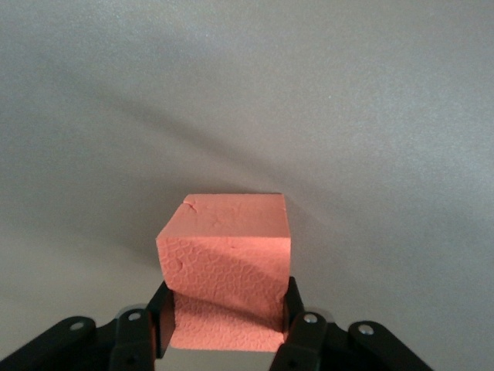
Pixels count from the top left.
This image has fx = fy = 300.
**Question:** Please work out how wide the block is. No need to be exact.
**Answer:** It's about 57 mm across.

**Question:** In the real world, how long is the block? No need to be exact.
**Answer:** Approximately 82 mm.

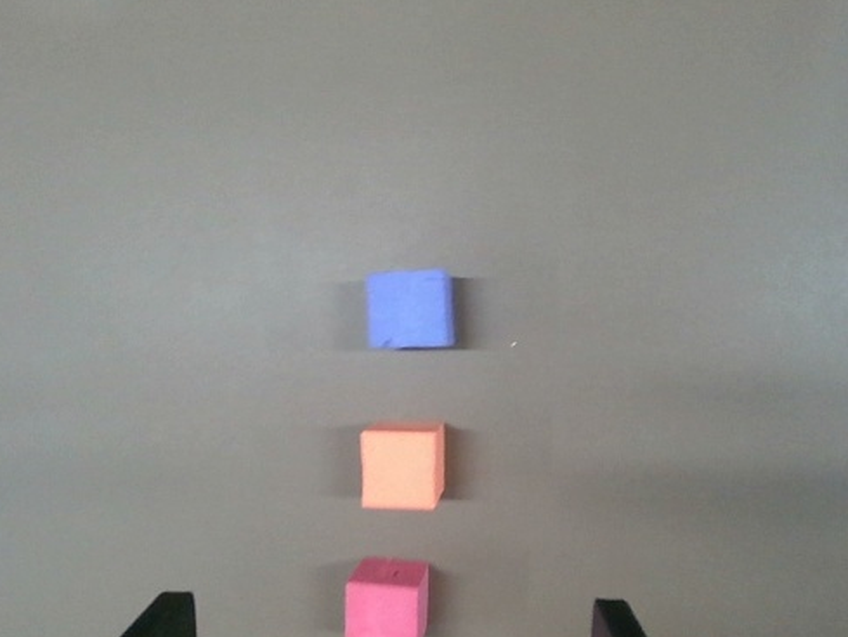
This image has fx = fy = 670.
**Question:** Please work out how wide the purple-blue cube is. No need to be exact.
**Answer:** It's about 65 mm across.

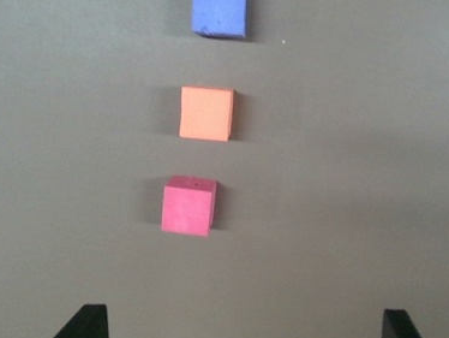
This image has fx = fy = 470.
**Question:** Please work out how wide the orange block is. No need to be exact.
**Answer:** It's about 60 mm across.

